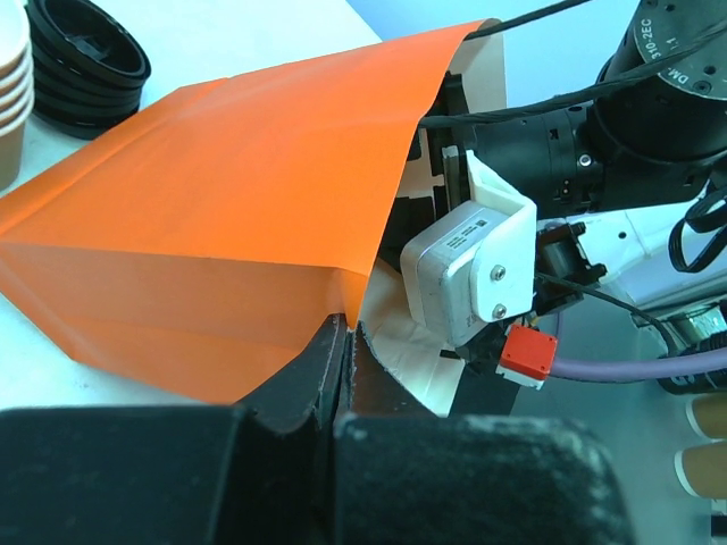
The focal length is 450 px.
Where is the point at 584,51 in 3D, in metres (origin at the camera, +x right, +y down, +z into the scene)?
(0.317, -0.321, 0.627)

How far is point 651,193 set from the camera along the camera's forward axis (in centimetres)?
21.3

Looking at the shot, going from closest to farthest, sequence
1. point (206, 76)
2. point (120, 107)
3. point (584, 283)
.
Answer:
1. point (120, 107)
2. point (584, 283)
3. point (206, 76)

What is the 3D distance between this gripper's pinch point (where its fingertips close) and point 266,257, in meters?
0.038

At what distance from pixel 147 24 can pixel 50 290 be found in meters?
0.358

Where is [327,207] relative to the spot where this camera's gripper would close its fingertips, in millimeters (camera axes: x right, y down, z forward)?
(-7, -42, 11)

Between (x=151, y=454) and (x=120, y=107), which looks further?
(x=120, y=107)

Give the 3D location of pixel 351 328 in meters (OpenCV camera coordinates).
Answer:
(-0.003, 0.015, 0.133)

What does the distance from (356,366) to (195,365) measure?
164mm

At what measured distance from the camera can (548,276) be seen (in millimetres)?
435

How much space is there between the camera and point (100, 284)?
8.71 inches

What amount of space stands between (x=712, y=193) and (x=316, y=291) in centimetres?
20.2

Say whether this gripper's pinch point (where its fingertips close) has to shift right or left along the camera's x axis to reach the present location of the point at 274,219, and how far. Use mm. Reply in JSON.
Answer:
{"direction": "left", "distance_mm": 28}

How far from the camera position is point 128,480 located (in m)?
0.030

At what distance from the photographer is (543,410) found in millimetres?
547

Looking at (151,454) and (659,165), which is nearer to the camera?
(151,454)

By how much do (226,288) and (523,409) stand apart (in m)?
0.458

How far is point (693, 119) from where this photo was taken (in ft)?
0.524

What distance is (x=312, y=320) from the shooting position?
16.3cm

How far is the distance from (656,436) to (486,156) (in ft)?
2.090

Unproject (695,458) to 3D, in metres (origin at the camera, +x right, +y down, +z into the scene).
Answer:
(0.470, 0.254, 0.620)

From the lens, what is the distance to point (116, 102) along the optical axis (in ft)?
1.176

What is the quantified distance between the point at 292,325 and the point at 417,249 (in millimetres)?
56

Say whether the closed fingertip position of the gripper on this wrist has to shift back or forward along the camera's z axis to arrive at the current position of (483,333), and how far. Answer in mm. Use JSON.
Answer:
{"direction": "forward", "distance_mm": 29}

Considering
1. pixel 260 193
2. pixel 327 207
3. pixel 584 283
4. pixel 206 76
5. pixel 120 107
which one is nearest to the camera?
pixel 327 207

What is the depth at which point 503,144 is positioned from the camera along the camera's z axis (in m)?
0.214

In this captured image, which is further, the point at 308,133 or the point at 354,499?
the point at 308,133
